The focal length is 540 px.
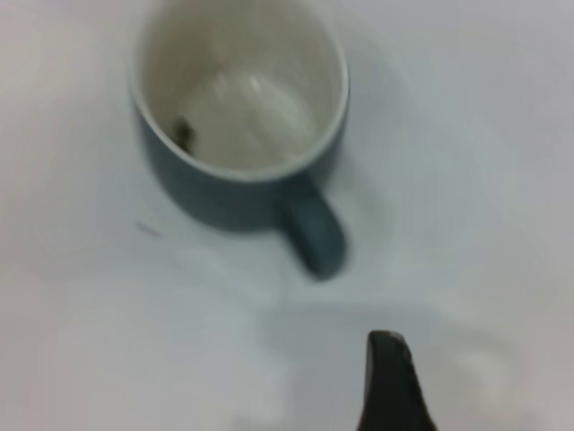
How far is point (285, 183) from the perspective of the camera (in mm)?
204

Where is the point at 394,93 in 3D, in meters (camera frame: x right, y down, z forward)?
(0.063, -0.071, 0.306)

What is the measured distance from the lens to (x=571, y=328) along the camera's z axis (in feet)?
0.96

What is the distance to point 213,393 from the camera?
0.28m

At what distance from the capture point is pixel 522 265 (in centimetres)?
29.7

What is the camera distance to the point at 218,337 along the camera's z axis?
28.1cm

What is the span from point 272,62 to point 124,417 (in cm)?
19.8

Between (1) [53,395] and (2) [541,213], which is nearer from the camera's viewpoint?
(1) [53,395]

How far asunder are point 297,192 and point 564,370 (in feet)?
0.60

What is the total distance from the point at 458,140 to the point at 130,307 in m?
0.20

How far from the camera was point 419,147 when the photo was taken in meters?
0.30

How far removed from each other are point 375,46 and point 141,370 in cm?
21.6

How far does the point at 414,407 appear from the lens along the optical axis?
9.3cm

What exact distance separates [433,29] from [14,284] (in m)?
0.26

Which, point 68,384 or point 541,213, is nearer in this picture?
point 68,384

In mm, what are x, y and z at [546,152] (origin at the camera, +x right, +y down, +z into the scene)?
(149, -38, 310)

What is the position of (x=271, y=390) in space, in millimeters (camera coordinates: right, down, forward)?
(-5, 87, 279)

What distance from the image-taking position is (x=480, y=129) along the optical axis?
30.8 cm

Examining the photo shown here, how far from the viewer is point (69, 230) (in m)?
0.28

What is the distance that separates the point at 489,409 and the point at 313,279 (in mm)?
112
